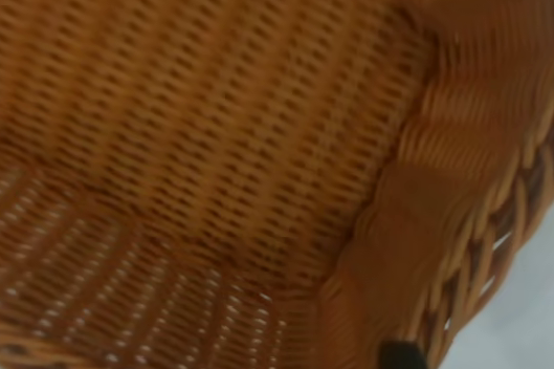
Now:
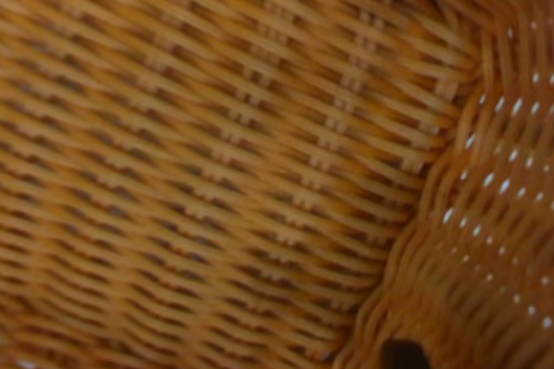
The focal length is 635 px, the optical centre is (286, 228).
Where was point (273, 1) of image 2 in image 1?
[311, 16]
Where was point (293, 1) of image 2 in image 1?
[324, 16]
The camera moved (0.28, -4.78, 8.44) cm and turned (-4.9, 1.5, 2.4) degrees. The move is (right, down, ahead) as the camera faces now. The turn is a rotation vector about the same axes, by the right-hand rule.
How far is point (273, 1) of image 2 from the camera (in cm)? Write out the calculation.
In image 1: (311, 16)
Lens distortion: small
With the camera's turn undone = (311, 16) rotated by (4.9, -1.5, -2.4) degrees = (285, -47)
Shift in y = -47 - 1 = -48 px
Pixels from centre = -47 - 228 = -275 px
Depth = (focal length · move down - pixels from centre · move ahead) / shift = (635 · (-4.78) - (-275) · 8.44) / (-48) = (-3035.3 - (-2321)) / (-48) = -714.3 / (-48) = 14.9 cm
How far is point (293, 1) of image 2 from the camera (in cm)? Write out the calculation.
In image 1: (324, 16)
Lens distortion: small
With the camera's turn undone = (324, 16) rotated by (4.9, -1.5, -2.4) degrees = (298, -47)
Shift in y = -47 - 1 = -48 px
Pixels from centre = -47 - 228 = -275 px
Depth = (focal length · move down - pixels from centre · move ahead) / shift = (635 · (-4.78) - (-275) · 8.44) / (-48) = (-3035.3 - (-2321)) / (-48) = -714.3 / (-48) = 14.9 cm
